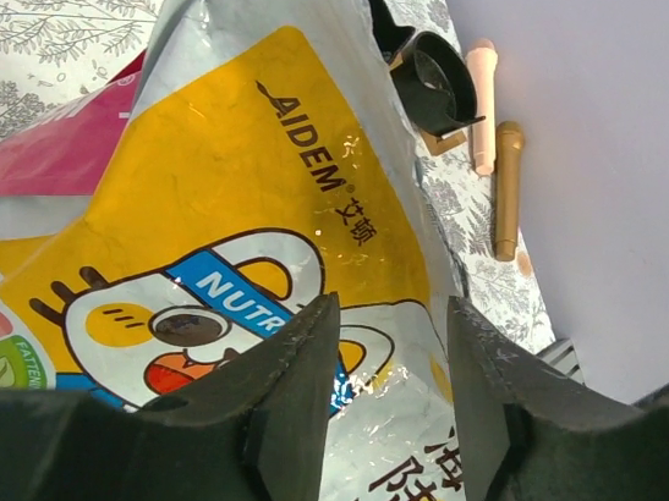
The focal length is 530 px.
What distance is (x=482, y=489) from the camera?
86mm

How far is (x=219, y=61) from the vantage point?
151 millimetres

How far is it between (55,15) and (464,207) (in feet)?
1.588

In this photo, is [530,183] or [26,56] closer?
[26,56]

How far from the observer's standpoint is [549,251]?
78.8 centimetres

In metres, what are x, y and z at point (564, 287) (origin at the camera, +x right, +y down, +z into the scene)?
(0.357, 0.058, 0.780)

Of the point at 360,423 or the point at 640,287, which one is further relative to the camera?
the point at 640,287

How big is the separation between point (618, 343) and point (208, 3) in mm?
771

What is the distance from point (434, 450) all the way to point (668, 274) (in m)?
0.619

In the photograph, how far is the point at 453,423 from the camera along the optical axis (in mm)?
214

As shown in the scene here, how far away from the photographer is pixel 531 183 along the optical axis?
0.795 metres

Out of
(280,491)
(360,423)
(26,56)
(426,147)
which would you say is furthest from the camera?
(426,147)

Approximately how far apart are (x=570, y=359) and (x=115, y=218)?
75.6 centimetres

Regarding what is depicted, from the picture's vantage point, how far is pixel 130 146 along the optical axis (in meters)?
0.156

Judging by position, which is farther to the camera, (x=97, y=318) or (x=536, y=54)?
(x=536, y=54)

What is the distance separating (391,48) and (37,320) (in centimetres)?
50.5

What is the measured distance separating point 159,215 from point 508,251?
2.023 ft

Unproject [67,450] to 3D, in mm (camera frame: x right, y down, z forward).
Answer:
(-17, 13, 37)

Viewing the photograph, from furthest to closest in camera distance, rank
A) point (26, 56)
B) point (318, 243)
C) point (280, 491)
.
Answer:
point (26, 56) > point (318, 243) > point (280, 491)

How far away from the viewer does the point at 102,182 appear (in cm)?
16.0

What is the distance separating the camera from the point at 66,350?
186mm

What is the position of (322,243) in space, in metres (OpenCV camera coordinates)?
(-0.003, -0.002, 0.172)

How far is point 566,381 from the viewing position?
83mm
